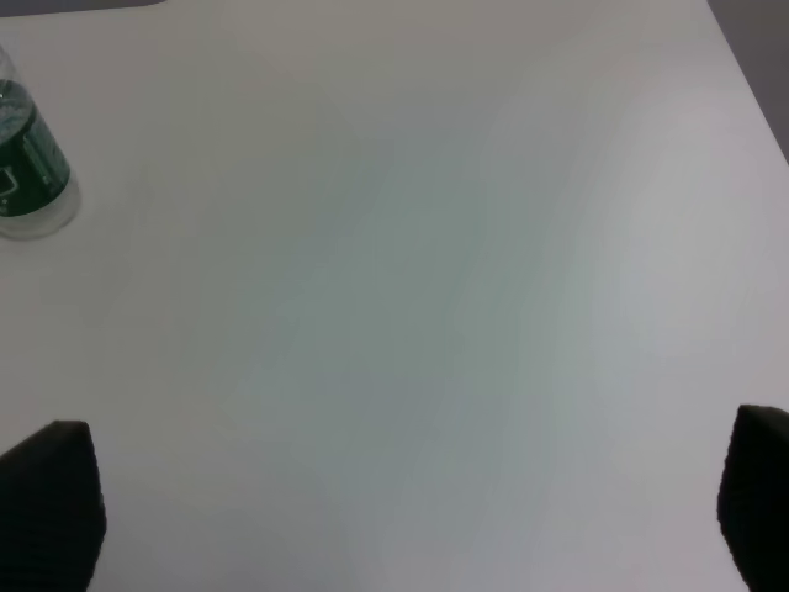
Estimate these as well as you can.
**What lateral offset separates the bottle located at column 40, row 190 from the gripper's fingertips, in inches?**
Left by 6.9 in

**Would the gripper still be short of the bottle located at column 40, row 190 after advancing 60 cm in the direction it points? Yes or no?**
No

